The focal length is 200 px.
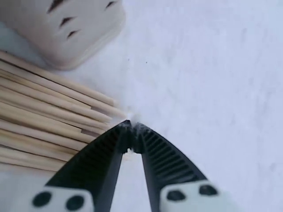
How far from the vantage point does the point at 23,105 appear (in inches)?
5.69

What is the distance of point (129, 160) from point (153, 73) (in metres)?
0.075

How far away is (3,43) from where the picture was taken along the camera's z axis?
0.151 m

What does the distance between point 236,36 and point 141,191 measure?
15.7cm

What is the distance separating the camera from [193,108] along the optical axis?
0.552 feet

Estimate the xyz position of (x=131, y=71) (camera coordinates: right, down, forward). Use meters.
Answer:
(-0.012, -0.028, 0.162)

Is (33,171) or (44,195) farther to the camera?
(33,171)

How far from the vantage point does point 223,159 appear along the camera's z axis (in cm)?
17.0

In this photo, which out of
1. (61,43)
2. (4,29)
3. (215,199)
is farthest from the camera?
(4,29)

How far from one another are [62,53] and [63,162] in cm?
7.9

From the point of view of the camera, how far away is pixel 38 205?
0.072 metres

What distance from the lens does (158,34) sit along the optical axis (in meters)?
0.167

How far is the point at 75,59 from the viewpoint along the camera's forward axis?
149 mm

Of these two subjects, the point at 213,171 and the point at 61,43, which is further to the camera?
the point at 213,171

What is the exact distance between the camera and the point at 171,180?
87 mm

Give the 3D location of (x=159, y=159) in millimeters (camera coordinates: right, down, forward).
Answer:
(7, 27, 102)

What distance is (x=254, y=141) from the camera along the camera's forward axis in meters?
0.174

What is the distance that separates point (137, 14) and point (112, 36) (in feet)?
0.095

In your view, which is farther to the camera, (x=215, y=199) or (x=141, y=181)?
(x=141, y=181)

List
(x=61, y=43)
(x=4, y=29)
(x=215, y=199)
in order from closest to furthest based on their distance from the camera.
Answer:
(x=215, y=199), (x=61, y=43), (x=4, y=29)

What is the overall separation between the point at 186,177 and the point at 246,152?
0.358 ft

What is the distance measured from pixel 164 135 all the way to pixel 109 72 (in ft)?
0.226

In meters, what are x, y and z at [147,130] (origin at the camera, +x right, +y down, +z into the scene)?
(0.001, 0.016, 0.130)
